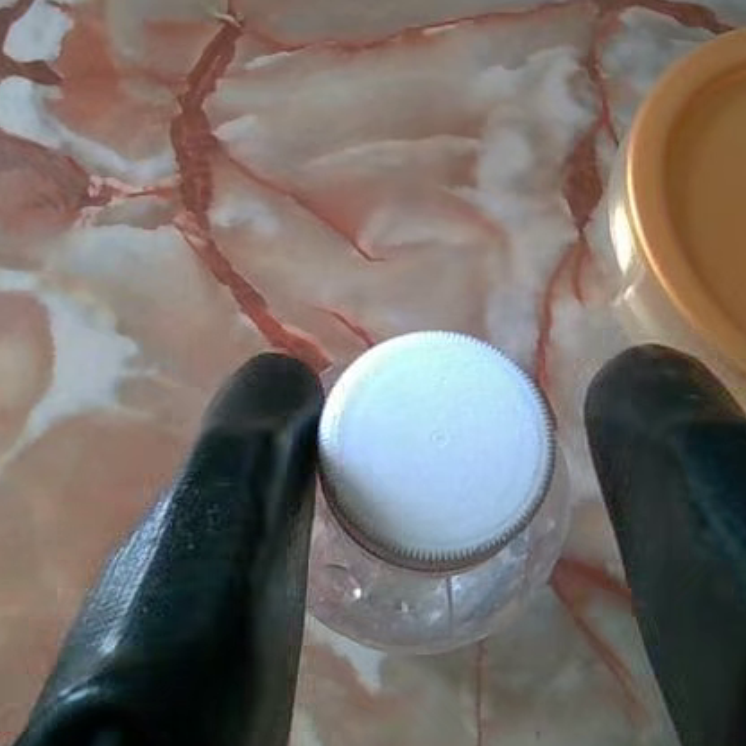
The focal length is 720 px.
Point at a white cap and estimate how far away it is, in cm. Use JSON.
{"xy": [434, 431], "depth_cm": 9.2}
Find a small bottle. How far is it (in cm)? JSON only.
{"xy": [443, 511], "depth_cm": 8.9}
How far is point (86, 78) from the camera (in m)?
0.274
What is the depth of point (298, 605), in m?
0.088
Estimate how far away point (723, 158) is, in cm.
21.0
